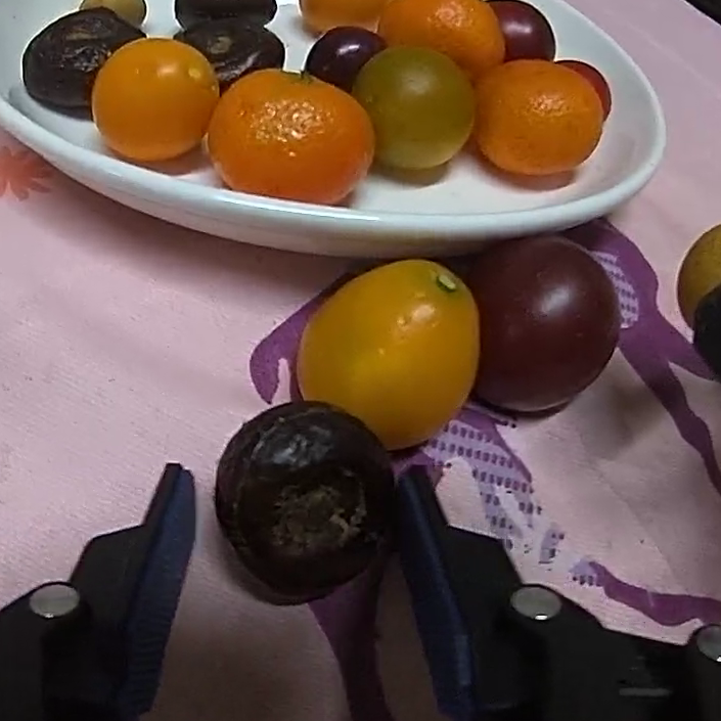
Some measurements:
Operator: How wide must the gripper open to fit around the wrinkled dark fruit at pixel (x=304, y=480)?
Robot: roughly 0.032 m
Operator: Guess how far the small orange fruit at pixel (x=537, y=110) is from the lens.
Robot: roughly 0.169 m
